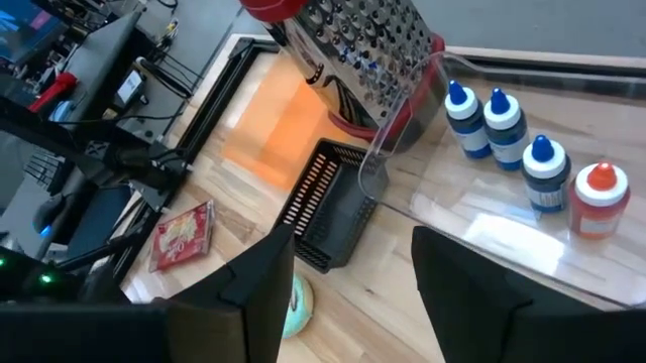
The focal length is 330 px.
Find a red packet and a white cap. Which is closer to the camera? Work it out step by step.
Red packet: at (183, 235), depth ≈ 63.1 cm
White cap: at (501, 120), depth ≈ 28.1 cm
Depths: 28.1 < 63.1
Answer: white cap
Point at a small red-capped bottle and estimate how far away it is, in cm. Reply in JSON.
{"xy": [600, 191], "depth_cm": 22.2}
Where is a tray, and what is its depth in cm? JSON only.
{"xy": [449, 191], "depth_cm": 38.3}
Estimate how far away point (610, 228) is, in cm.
26.6
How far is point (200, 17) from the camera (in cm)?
361.8
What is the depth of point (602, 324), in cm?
4.0
